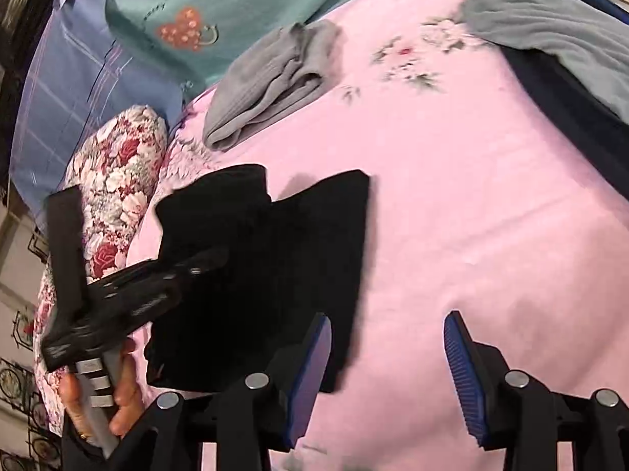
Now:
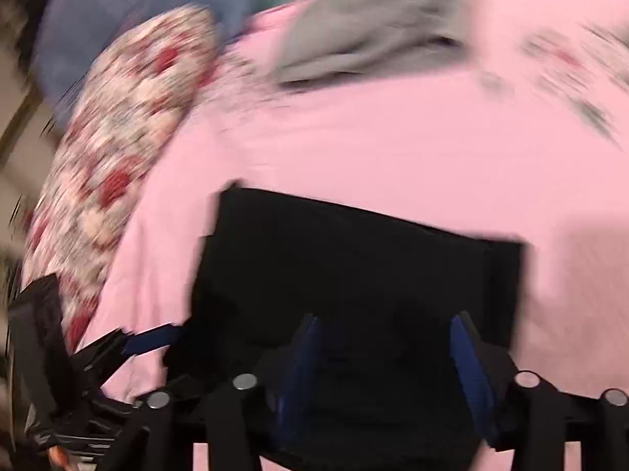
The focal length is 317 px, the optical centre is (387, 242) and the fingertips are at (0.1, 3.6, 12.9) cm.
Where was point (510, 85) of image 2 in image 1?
[359, 89]
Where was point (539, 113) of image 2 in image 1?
[381, 97]
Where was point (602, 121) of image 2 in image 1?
[431, 81]
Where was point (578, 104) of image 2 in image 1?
[414, 79]
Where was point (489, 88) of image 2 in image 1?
[345, 97]
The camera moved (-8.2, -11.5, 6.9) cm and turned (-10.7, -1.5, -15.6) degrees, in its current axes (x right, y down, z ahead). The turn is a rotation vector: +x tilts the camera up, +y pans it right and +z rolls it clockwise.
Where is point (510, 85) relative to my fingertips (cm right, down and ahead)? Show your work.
Same point in image 1: (359, 89)
Lens distortion: too large to triangulate
Depth ≈ 27.1 cm
Right of the camera ≈ 12.3 cm
Down from the camera ≈ -15.6 cm
Offset = (right, down, depth) - fingertips = (12.3, -15.6, 27.1) - (0.1, 3.6, 12.9) = (12.2, -19.2, 14.2) cm
Between the fingers? no
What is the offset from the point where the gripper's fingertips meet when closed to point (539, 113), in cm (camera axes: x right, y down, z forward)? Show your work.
Same point in image 1: (381, 97)
Lens distortion: too large to triangulate
Depth ≈ 25.1 cm
Right of the camera ≈ 14.0 cm
Down from the camera ≈ -11.9 cm
Offset = (right, down, depth) - fingertips = (14.0, -11.9, 25.1) - (0.1, 3.6, 12.9) = (13.9, -15.5, 12.2) cm
Between the fingers? no
